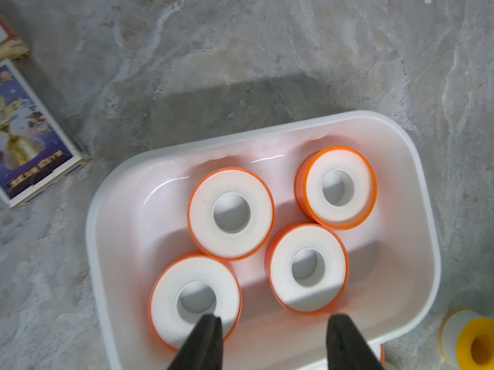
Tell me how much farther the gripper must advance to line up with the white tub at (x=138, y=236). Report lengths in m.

About 0.128 m along the axis.

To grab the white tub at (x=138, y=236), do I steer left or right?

I'd say left.

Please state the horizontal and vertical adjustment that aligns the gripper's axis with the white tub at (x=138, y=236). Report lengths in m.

Move the gripper 0.117 m left and 0.073 m down.

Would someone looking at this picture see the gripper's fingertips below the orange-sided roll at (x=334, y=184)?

Yes.

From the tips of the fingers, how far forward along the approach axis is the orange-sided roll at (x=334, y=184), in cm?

17.4 cm along the approach axis.

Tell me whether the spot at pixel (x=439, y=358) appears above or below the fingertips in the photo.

In the photo, the spot at pixel (x=439, y=358) is below the fingertips.

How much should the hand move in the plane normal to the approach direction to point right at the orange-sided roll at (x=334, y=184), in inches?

Go 2.3 in right and 2.0 in down.

